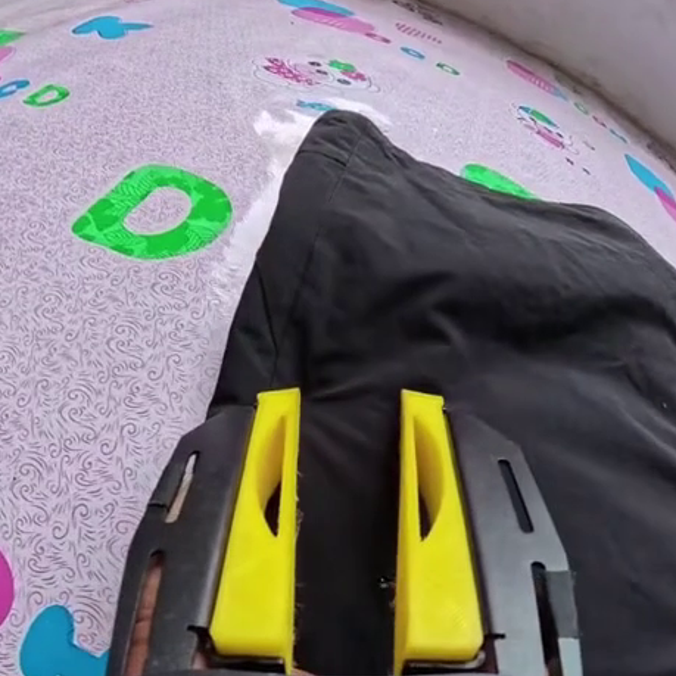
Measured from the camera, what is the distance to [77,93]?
0.302 meters

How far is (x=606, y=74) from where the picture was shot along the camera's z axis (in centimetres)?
87.7

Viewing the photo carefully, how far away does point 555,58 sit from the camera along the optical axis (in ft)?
2.980

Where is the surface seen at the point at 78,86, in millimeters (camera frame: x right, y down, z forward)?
(-238, -247, 311)

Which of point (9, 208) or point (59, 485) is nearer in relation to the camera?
point (59, 485)

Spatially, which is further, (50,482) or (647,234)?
(647,234)

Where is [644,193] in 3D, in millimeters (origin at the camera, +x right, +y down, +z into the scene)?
(506, -259, 567)

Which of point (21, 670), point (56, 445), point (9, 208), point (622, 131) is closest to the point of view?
point (21, 670)

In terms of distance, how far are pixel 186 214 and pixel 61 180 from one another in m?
0.099

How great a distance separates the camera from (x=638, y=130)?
891 millimetres

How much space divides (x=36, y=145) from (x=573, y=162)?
61.4 cm

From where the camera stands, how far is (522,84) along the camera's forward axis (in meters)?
0.676

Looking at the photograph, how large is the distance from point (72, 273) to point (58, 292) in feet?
0.048

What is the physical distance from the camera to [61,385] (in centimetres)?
16.0

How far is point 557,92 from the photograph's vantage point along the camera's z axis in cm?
75.2

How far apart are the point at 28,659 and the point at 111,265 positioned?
190mm

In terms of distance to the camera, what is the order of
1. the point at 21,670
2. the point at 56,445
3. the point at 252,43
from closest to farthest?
the point at 21,670
the point at 56,445
the point at 252,43

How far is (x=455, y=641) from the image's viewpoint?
0.055m

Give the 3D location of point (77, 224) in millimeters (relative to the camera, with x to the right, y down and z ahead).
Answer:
(-154, -73, 216)

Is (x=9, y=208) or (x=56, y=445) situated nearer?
(x=56, y=445)

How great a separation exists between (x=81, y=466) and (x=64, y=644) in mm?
71

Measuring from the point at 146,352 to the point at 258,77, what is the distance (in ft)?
1.099

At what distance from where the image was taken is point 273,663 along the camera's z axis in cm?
5.4
